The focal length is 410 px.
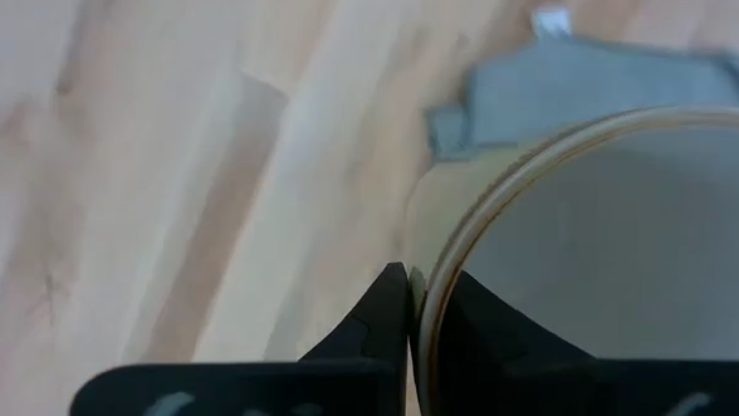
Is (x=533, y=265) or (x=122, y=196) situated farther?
(x=122, y=196)

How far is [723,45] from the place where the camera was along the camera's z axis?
0.860ft

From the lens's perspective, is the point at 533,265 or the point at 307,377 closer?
the point at 307,377

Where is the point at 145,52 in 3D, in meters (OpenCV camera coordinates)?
(-0.136, -0.094, 0.249)

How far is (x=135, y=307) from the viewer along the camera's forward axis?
0.277 m

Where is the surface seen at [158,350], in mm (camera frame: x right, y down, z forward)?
(-146, 98, 284)

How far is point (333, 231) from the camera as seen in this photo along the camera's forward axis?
27.4cm

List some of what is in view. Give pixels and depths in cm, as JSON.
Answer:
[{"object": "cream mug", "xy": [629, 269], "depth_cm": 11.8}]

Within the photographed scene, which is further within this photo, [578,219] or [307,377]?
[578,219]

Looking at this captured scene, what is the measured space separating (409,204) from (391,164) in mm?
29

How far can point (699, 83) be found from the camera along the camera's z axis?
25.5cm

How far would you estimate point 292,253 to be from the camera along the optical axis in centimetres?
27.6

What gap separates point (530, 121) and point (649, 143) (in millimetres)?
157

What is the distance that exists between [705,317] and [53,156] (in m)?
0.334

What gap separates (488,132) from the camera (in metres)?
0.253

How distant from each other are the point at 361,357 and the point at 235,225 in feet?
0.749

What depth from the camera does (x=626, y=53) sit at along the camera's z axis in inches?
10.03

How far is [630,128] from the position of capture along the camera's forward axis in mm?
81
